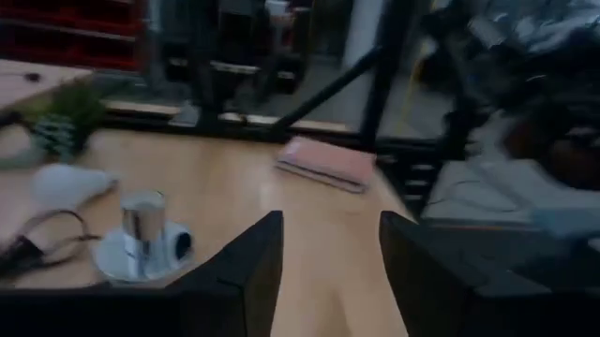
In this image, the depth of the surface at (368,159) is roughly 56.5 cm.
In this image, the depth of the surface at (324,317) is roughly 28.3 cm.
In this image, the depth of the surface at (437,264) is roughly 6.8 cm.
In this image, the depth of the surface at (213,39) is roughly 40.9 cm.
